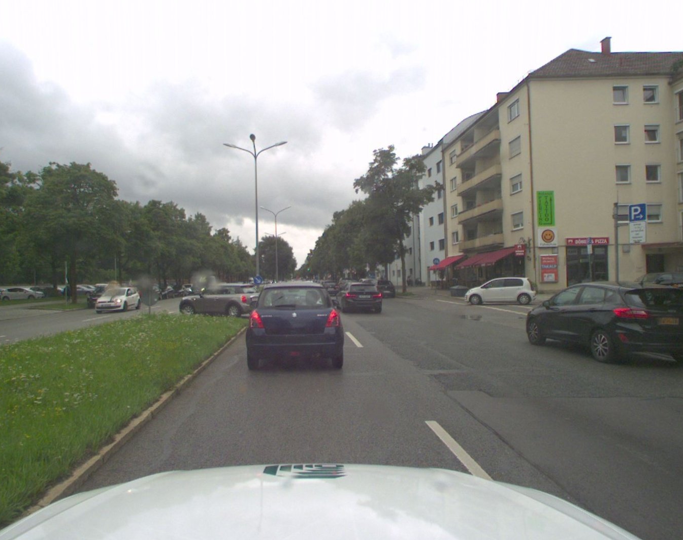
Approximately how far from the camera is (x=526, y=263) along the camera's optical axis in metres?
36.8

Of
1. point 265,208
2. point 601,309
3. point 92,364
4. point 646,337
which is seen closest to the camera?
point 92,364

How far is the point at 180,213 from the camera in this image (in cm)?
6160

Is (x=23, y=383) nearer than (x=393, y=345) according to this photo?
Yes

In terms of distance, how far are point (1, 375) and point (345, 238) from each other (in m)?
59.1

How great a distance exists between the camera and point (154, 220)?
5373 centimetres

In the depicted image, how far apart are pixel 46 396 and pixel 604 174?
3800cm

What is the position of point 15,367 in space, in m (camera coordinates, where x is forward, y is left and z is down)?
(6.85, 4.85, 1.43)

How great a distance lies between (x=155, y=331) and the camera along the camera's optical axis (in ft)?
40.0

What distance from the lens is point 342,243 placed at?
2720 inches

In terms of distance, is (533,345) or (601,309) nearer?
(601,309)

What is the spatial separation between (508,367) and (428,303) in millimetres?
22381

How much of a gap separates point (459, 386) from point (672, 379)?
342 cm

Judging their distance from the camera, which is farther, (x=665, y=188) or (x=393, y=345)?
(x=665, y=188)

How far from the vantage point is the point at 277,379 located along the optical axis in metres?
7.92

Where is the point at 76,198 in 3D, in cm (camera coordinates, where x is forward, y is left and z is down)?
(3689, 2093, -551)

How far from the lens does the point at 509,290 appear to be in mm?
26756

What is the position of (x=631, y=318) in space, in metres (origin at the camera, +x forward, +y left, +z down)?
(8.92, -4.89, 0.82)

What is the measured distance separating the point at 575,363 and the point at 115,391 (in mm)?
7650

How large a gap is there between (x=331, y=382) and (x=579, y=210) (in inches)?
1284

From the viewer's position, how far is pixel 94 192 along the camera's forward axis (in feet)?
120

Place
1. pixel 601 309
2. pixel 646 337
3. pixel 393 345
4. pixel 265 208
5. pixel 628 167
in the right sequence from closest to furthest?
pixel 646 337 → pixel 601 309 → pixel 393 345 → pixel 628 167 → pixel 265 208

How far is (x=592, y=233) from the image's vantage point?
35.6 m
